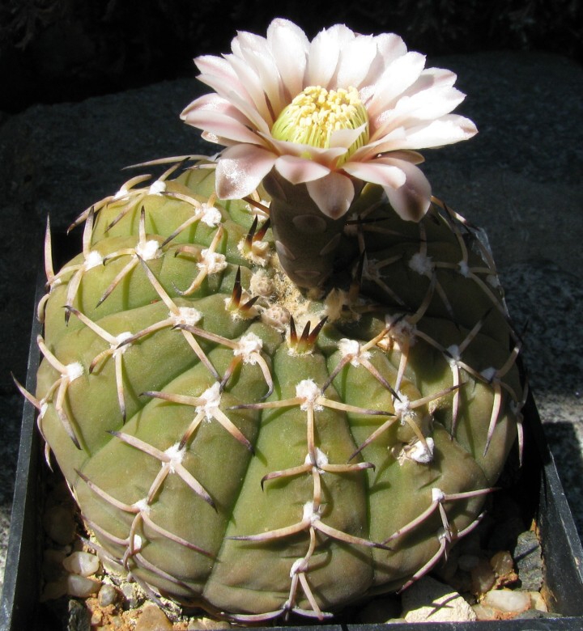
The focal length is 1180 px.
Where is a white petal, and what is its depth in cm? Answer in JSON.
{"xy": [261, 68], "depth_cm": 19.8}
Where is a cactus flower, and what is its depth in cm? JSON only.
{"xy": [325, 116], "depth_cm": 19.8}
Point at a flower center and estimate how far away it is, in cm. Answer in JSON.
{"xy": [322, 118], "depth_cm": 19.7}
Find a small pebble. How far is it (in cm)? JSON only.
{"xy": [435, 603], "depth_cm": 24.3}
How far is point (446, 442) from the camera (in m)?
0.221
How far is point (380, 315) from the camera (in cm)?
22.2
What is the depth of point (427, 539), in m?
0.224
